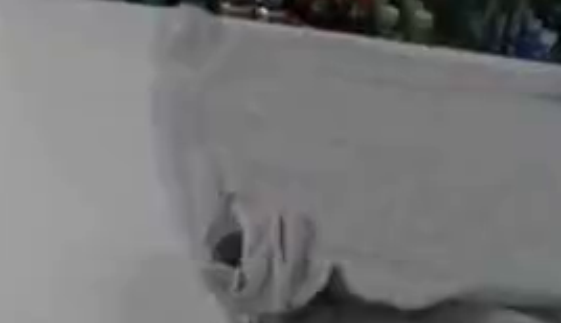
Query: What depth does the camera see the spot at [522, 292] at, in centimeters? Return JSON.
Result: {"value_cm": 26.3}
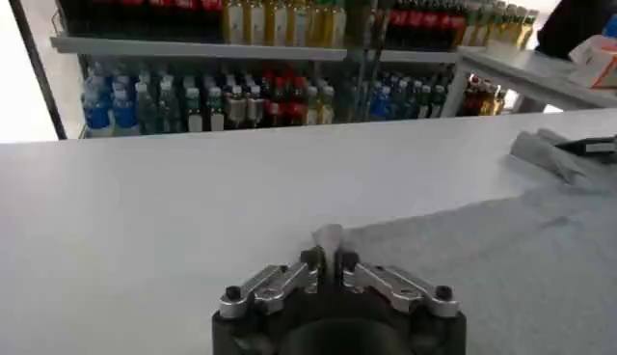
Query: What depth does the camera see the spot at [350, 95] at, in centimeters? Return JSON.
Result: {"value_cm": 124.5}
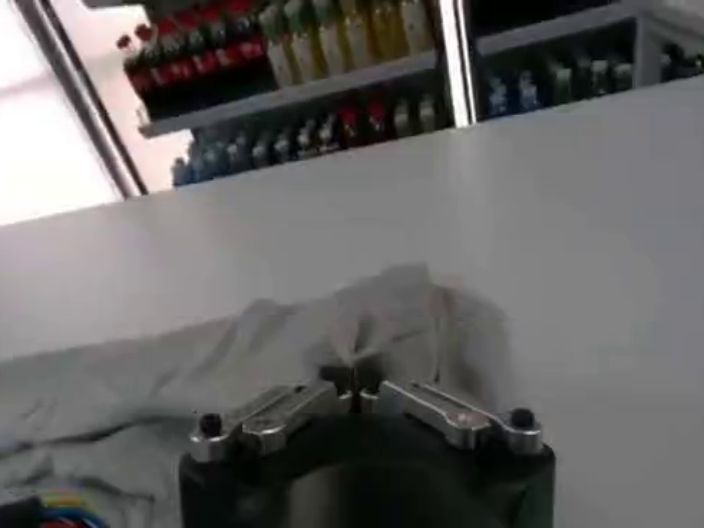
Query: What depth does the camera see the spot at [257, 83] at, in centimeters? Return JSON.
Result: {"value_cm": 133.8}
